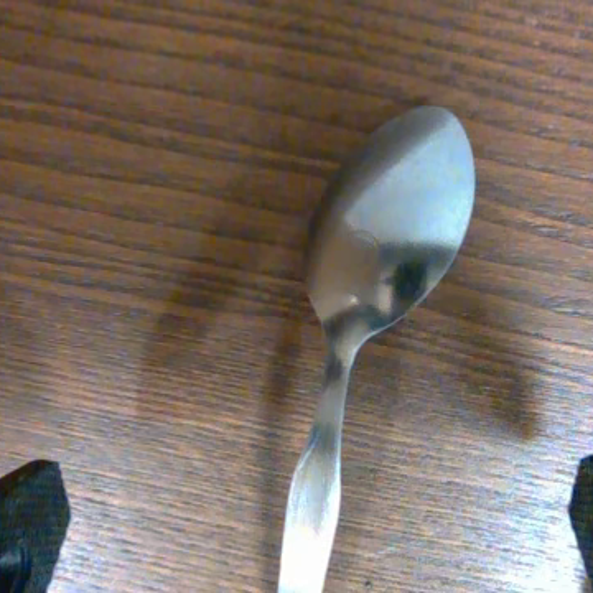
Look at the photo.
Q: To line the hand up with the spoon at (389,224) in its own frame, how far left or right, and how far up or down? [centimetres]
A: Right 1.3 cm, up 4.2 cm
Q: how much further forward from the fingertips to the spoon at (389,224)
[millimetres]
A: 20 mm
